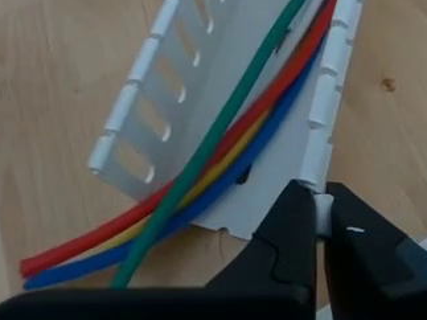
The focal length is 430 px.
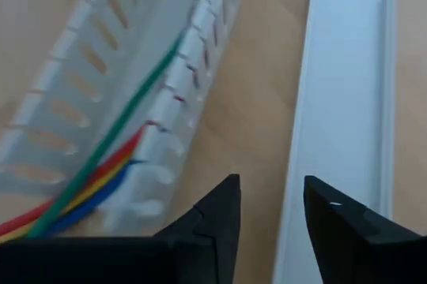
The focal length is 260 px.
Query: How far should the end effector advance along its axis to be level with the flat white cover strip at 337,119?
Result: ~4.6 cm.
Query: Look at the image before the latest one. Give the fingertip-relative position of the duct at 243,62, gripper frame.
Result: 2.0 cm to the left, 2.4 cm up, 5.4 cm forward.
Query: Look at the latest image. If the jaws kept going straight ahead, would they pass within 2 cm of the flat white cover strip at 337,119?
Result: No.
